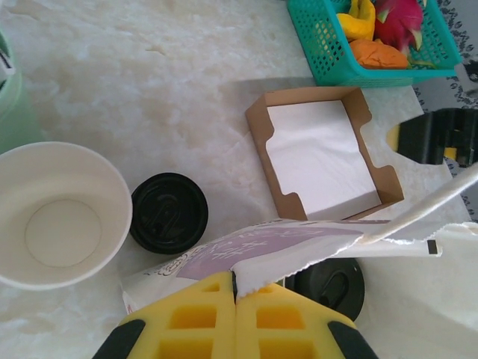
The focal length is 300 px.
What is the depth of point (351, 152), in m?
0.526
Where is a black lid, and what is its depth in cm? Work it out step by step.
Pixel: (169, 205)
Opposite edges: (167, 254), (172, 173)
Size in pixels = √((172 - 167)² + (254 - 173)²) = 81 px
True size ≈ 9.0 cm
Distance = focal length · true size / size in pixels = 300 · 9.0 / 81 = 33.3 cm
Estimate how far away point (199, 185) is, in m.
0.388
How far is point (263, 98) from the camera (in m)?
0.403
